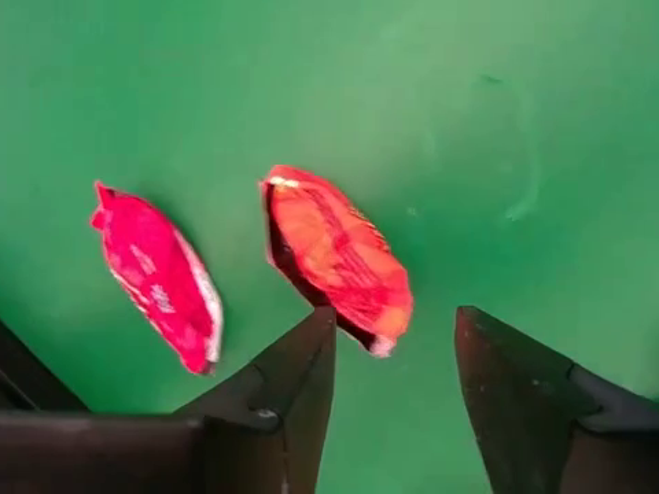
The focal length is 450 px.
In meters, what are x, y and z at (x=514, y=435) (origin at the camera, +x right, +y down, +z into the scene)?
(0.031, 0.032, 0.073)

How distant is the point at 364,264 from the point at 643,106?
0.115 m

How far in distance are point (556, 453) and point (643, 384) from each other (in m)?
0.143

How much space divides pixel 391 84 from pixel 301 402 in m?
0.134

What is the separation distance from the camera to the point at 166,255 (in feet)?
0.571

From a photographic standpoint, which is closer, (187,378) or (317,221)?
(317,221)

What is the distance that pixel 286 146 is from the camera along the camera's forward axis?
6.94 inches

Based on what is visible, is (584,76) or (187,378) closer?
(584,76)

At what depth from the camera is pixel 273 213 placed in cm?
17.0

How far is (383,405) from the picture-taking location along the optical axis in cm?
18.6

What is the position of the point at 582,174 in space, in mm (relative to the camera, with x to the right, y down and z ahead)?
(94, -27, 162)

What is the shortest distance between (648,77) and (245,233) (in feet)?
0.527

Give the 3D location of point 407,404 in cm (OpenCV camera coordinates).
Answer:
(3.3, 6.6, 18.4)

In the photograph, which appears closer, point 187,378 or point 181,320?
point 181,320

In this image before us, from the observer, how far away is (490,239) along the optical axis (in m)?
0.169

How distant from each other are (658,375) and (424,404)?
0.091 metres

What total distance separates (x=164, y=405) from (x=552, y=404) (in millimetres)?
181

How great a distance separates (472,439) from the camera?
0.594ft

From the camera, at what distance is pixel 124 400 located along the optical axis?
0.202 m

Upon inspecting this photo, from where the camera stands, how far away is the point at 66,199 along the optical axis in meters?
0.193

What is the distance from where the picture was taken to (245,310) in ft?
0.617
